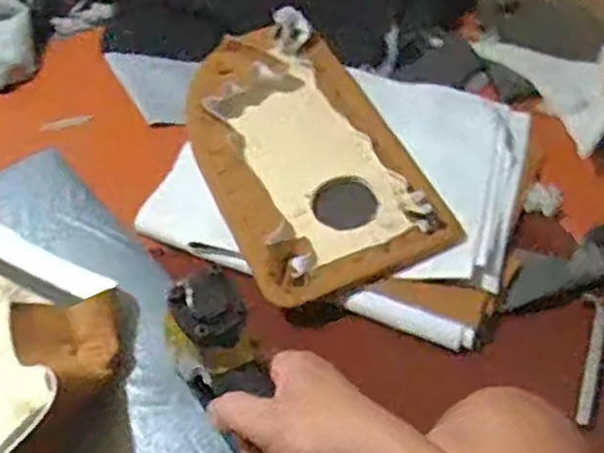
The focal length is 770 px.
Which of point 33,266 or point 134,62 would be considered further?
point 134,62

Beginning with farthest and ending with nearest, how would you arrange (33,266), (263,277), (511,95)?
(511,95), (263,277), (33,266)

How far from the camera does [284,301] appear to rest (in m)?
0.903

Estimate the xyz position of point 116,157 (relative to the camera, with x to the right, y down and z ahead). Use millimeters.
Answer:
(-279, -104, 1163)

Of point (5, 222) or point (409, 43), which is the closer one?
point (5, 222)

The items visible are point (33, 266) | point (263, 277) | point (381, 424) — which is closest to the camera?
point (381, 424)

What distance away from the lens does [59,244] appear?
2.217 ft

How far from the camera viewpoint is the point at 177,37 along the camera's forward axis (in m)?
1.231

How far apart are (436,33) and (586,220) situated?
371 mm

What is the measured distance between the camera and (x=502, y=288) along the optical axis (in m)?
0.921

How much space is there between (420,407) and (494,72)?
0.528 metres

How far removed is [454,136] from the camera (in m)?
1.057

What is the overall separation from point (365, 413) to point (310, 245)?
48.9cm

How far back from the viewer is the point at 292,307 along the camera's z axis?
90.1cm

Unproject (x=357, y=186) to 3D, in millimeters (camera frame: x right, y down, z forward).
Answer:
(70, -51, 975)

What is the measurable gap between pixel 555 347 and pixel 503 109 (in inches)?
14.38

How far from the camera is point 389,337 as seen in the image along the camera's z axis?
2.942 ft

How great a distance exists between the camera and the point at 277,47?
113.6cm

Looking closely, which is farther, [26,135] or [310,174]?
[26,135]

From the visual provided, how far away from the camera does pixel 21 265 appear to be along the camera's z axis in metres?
0.656

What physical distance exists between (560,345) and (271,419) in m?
0.533

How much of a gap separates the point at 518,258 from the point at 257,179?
34.2 centimetres

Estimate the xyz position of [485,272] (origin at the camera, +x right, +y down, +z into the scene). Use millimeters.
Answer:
(216, 54, 912)
